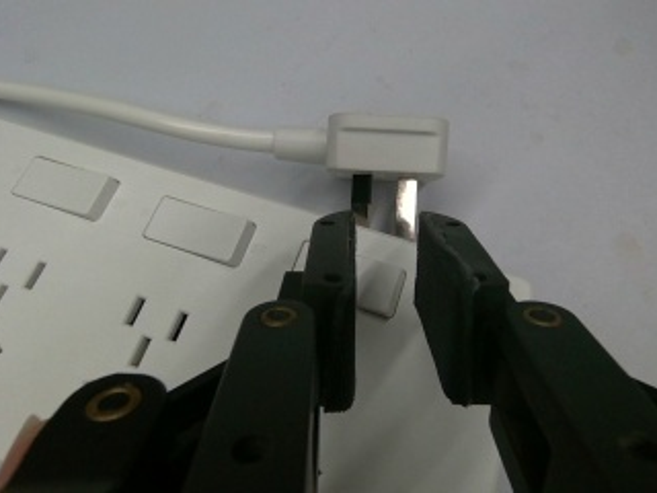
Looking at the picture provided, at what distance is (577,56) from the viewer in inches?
6.73

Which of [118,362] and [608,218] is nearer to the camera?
[118,362]

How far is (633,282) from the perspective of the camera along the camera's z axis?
138 mm

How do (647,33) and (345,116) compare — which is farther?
(647,33)

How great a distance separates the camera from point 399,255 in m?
0.119

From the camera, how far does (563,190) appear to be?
150 millimetres

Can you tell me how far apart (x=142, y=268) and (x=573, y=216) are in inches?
5.40

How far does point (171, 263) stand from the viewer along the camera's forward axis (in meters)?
0.125

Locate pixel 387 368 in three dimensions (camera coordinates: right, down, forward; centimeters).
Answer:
(1.5, 3.1, 11.1)

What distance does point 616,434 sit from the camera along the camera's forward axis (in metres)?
0.049

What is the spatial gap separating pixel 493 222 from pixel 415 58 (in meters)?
0.075

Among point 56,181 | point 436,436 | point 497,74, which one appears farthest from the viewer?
point 497,74

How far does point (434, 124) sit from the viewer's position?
0.121 meters

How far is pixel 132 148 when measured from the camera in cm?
16.5

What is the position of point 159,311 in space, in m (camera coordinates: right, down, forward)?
(-0.044, 0.017, 0.121)

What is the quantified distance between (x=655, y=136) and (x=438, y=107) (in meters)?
0.081

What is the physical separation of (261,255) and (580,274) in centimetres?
10.1
